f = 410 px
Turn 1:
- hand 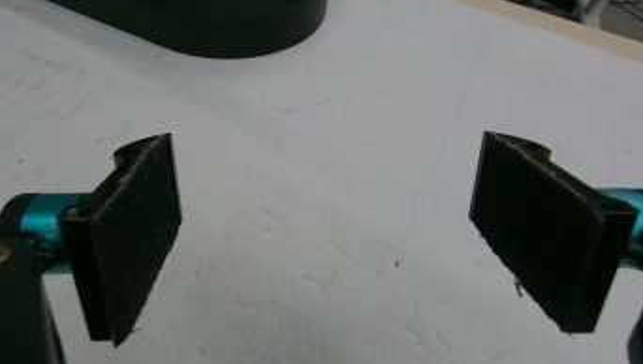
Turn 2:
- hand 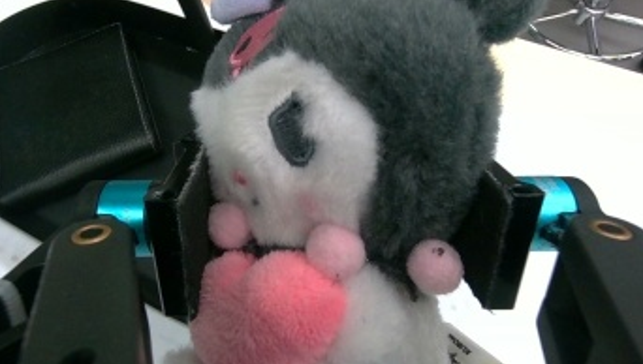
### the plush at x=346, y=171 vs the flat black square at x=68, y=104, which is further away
flat black square

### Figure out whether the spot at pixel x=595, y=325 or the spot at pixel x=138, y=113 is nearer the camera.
spot at pixel x=595, y=325

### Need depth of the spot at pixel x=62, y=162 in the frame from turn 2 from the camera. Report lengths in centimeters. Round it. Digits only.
22

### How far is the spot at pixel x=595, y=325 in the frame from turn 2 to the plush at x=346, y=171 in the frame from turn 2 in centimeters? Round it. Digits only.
5

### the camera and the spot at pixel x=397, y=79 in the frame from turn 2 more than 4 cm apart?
yep

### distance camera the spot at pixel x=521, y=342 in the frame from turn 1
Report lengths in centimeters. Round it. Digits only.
17

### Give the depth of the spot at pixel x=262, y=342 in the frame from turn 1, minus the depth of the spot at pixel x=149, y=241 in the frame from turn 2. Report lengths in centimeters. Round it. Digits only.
7

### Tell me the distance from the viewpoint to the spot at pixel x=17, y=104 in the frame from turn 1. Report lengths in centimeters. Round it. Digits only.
21

